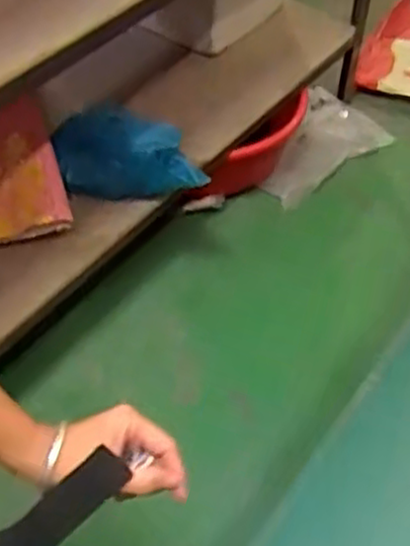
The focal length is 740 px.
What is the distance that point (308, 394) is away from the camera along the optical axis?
1.275 meters

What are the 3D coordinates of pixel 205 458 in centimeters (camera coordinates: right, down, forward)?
(0.2, 32.5, 127.0)

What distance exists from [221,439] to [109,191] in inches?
18.56

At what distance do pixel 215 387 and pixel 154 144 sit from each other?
1.408 ft

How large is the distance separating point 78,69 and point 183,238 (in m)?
0.376

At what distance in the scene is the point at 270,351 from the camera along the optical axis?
1323 millimetres

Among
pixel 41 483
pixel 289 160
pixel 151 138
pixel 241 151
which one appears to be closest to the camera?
pixel 41 483

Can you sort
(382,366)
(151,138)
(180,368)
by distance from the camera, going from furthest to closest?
(180,368), (151,138), (382,366)

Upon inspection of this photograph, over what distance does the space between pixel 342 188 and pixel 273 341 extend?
1.536 feet

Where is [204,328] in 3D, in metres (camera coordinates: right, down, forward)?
(-0.002, 0.102, 1.345)

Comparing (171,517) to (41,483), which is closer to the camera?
(41,483)

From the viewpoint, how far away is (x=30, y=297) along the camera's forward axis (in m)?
1.142

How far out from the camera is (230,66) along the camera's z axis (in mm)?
1582

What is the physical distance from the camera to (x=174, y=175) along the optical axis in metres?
1.196

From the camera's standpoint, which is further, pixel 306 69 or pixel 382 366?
pixel 306 69

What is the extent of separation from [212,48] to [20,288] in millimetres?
713

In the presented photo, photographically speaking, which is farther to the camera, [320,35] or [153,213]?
[320,35]

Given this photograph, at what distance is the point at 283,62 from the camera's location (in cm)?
158.5

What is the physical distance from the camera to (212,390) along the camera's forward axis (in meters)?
1.281

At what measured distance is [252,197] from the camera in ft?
5.177

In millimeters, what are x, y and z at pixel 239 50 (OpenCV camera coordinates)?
(73, -471, 1597)

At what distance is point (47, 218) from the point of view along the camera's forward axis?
1.193m

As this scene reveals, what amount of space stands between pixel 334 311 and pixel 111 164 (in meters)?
0.478
